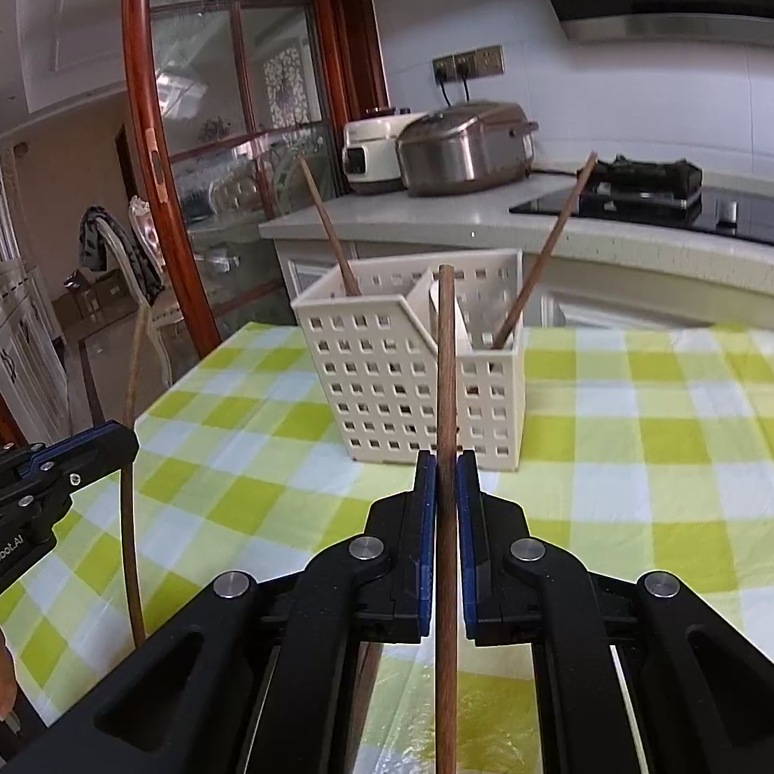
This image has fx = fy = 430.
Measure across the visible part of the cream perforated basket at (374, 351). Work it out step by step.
Actual size ≈ 16.2 cm
Edge pixels: (406, 256), (411, 463)
Size in pixels = sqrt((411 - 406)^2 + (463 - 256)^2) = 207 px
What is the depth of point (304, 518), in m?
0.302
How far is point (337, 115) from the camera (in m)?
1.298
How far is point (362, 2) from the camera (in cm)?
110.5
